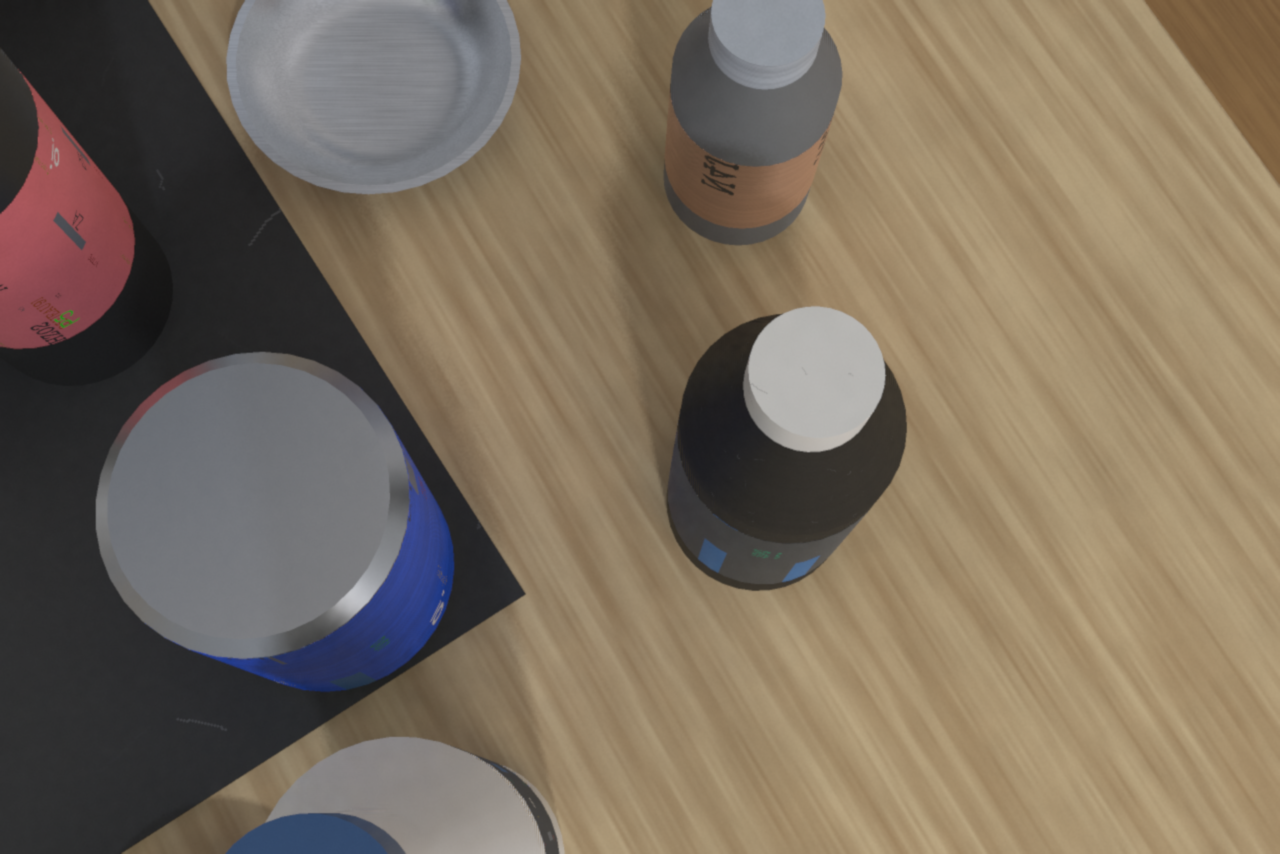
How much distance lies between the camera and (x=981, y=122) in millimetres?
498

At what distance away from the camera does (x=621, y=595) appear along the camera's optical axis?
45.7cm

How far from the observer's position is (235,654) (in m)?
0.34

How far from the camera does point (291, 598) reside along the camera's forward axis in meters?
0.34

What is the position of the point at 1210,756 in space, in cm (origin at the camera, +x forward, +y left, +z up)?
(44.8, -17.1, -9.9)

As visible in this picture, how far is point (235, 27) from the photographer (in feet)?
1.58

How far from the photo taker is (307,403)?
35.5 cm

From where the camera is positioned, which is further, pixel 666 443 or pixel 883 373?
pixel 666 443

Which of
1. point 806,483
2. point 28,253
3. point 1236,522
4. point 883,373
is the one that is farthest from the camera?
point 1236,522

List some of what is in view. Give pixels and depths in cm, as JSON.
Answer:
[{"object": "bottle", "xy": [749, 116], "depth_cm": 40.7}, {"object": "bowl", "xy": [372, 86], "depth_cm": 49.3}]

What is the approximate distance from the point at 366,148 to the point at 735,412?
0.657 ft

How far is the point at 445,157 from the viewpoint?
0.48 metres

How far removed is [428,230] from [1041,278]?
20.0 cm

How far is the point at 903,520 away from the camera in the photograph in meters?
0.46

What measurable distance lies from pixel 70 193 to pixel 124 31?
5.32 inches

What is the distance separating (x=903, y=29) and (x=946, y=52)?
0.02m

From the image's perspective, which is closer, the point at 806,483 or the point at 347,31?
the point at 806,483

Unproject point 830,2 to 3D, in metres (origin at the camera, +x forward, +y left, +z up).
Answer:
(0.508, -0.065, 0.145)
